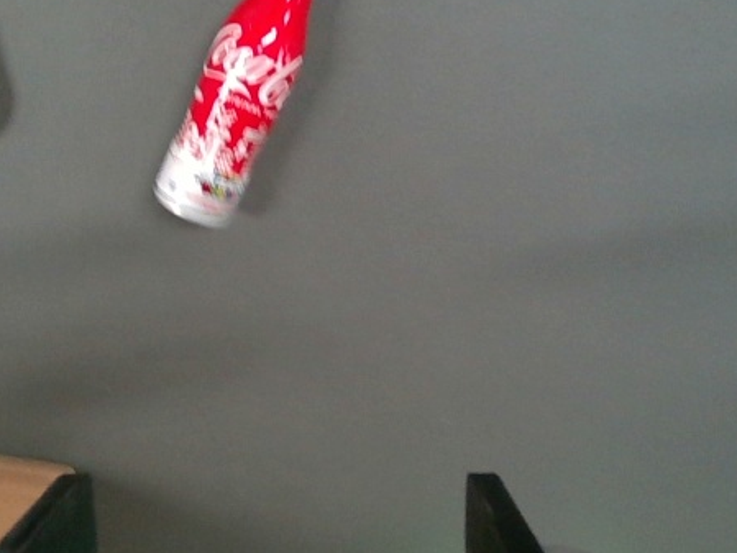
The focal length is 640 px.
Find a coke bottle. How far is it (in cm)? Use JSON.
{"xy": [243, 74], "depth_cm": 35.4}
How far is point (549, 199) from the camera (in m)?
0.444
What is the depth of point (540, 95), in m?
0.419
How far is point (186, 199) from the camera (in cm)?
38.2
